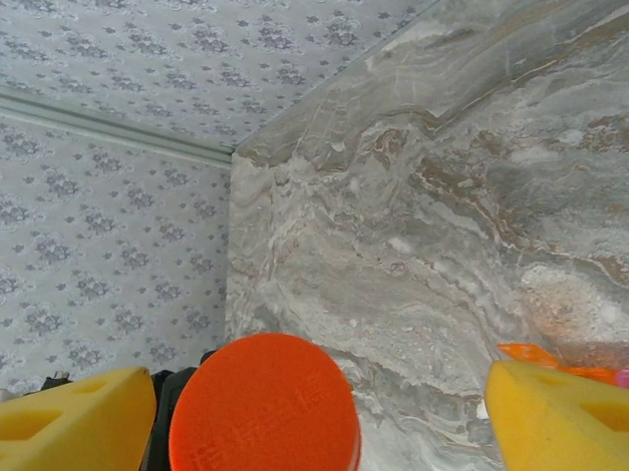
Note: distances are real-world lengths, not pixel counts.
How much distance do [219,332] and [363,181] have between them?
1.608ft

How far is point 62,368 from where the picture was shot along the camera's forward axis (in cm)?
63.8

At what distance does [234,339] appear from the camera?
2.339 feet

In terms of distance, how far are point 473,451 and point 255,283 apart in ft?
1.405

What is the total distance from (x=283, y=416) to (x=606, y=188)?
29.5 centimetres

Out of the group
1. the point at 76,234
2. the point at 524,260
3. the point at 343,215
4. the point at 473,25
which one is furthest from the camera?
the point at 76,234

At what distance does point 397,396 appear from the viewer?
1.338 ft

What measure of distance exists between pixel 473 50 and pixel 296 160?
0.306 m

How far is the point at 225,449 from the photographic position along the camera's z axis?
0.324 feet

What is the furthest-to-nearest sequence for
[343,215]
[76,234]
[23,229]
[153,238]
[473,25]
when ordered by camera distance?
[153,238], [76,234], [23,229], [343,215], [473,25]

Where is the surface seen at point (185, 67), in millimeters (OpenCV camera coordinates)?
(-191, -248, 576)

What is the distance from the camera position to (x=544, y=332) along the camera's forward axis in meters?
0.303

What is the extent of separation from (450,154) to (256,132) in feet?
1.459

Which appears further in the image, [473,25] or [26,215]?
[26,215]

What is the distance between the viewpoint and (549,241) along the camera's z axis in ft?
1.012

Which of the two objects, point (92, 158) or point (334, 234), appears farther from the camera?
point (92, 158)

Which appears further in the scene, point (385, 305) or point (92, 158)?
point (92, 158)

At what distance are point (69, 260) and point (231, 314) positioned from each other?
292mm

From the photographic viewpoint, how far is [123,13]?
473mm

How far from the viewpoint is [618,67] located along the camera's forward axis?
28.4cm

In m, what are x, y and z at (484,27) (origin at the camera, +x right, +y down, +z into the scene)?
(0.165, -0.203, 0.377)

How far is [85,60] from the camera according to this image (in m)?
0.562

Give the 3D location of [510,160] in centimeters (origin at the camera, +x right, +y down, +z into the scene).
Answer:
(17.2, -6.6, 34.2)
